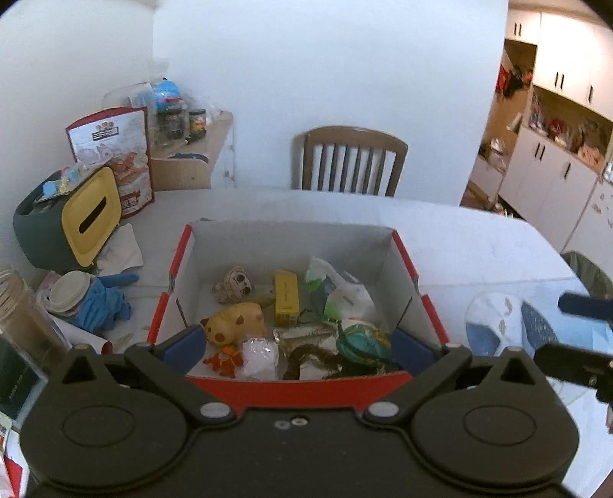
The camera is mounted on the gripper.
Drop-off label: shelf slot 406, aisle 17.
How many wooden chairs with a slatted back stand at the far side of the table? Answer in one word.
One
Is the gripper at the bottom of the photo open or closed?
It is open
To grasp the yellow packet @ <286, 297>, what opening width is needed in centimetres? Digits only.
3.1
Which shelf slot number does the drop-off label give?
The label gives shelf slot 406.
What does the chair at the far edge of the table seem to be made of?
Brown wood
